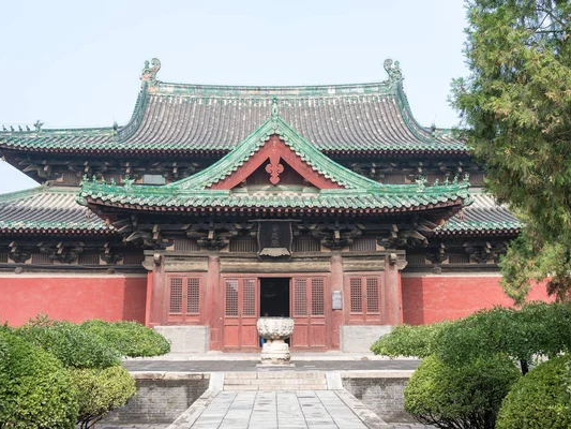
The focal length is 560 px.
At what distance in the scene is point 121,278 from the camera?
19.9 metres

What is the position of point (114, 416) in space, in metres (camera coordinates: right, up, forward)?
(-3.82, -4.50, 12.34)

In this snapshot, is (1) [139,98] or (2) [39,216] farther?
(1) [139,98]

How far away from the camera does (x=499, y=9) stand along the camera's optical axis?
24.8ft

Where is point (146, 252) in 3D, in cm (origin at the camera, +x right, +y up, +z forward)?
(-466, -127, 1857)

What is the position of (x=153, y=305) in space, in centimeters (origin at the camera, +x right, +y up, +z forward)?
(-432, -297, 1820)

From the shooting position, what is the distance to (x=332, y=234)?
1865 cm

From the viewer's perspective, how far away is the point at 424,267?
66.3 ft

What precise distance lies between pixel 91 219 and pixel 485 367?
15.1 meters

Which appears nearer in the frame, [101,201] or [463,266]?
[101,201]

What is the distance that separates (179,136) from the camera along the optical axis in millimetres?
24006

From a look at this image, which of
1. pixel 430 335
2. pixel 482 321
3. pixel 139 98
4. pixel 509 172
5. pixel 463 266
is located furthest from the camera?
pixel 139 98

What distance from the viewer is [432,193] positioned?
17217 millimetres

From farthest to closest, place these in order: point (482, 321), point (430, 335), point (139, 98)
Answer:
point (139, 98) → point (430, 335) → point (482, 321)

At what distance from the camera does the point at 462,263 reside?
20.2 meters

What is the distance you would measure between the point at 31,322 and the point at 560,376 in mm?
8277

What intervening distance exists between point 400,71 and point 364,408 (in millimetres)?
20872

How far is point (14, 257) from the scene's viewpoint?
64.5 feet

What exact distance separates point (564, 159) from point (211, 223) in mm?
12716

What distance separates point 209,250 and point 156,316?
2.74 metres

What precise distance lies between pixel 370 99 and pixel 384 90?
0.80 metres

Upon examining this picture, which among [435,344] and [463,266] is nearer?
[435,344]

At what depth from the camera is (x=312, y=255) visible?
18.7m
